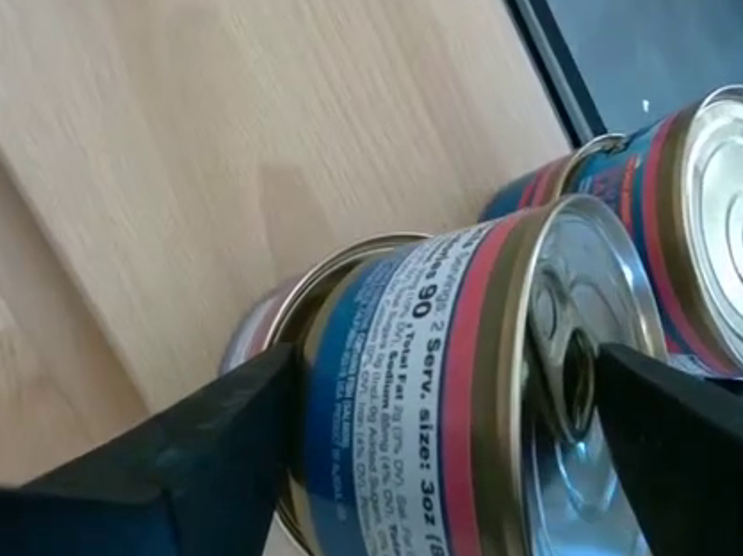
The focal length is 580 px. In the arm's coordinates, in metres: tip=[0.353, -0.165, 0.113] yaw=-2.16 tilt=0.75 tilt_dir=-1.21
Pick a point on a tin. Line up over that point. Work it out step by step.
Tin: at (483, 403)
Going straight down, the gripper lands at: (449, 374)
Error right in the picture ≈ -0.014 m, after correcting for the viewing angle (in raw pixels, the point is right of the landing spot)
Error up in the picture ≈ -0.006 m
Picture right, in the arm's axes = (cos(yaw), sin(yaw)) = (cos(-2.16), sin(-2.16)) = (-0.556, -0.831)
Picture up, in the arm's axes = (-sin(yaw), cos(yaw)) = (0.831, -0.556)
Move = error right * picture right + error up * picture up = -0.014 * (-0.556, -0.831) + (-0.006) * (0.831, -0.556) = (0.003, 0.015) m
Goal = tip + move = (0.353, -0.165) + (0.003, 0.015) = (0.356, -0.150) m
Length of the move = sqrt(0.003^2 + 0.015^2) = 0.015 m
Lined up already (within 0.02 m)? 0.015 < 0.02, so yes
